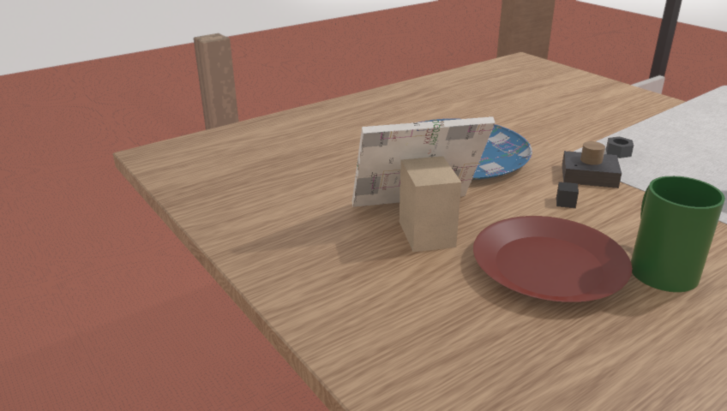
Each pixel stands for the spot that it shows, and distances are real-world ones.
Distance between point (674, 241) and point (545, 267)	14 centimeters
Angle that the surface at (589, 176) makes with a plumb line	0°
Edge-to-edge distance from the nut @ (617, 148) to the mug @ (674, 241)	25 centimeters
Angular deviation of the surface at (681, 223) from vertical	0°
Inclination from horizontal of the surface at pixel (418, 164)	0°
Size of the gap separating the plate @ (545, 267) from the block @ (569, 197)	6 centimeters
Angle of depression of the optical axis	30°
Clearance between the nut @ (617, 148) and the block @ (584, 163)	5 centimeters
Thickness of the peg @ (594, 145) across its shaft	3 centimeters
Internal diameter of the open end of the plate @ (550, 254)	18 centimeters
